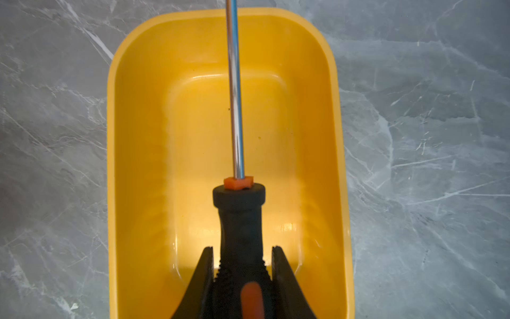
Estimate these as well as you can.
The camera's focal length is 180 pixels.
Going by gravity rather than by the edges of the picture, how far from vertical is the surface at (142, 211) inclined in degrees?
5

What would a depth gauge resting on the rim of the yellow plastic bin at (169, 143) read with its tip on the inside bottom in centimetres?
6.3

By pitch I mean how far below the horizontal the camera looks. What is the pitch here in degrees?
88

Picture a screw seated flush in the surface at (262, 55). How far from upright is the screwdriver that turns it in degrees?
85

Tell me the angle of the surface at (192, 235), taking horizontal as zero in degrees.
1

